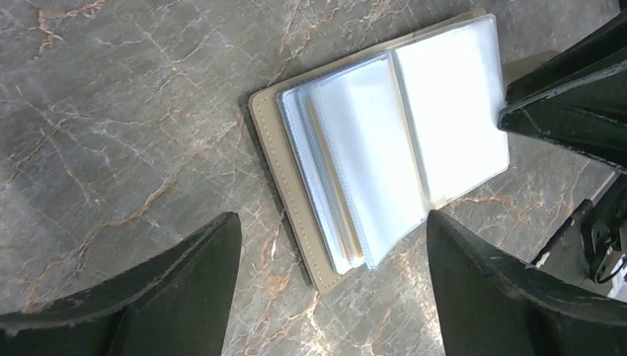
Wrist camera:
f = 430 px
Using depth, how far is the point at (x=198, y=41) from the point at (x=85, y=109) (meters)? 0.049 m
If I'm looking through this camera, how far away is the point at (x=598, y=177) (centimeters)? 37.7 cm
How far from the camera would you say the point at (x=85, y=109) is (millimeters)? 155 mm
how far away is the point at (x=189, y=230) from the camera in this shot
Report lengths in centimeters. 18.1 cm
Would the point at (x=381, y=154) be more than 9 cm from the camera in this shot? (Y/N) Y
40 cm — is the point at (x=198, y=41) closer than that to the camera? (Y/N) Y
